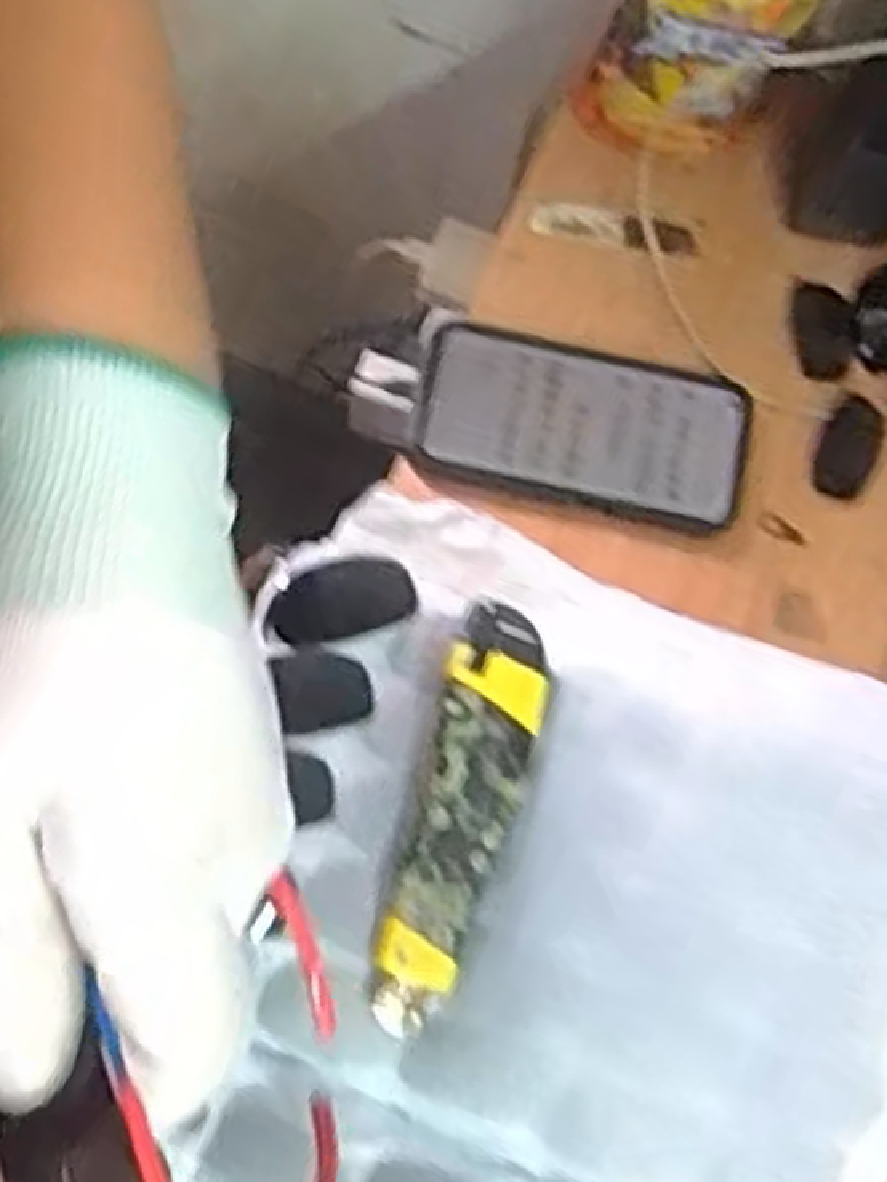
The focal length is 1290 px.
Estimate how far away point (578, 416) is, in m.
0.62
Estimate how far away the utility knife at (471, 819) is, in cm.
47.5
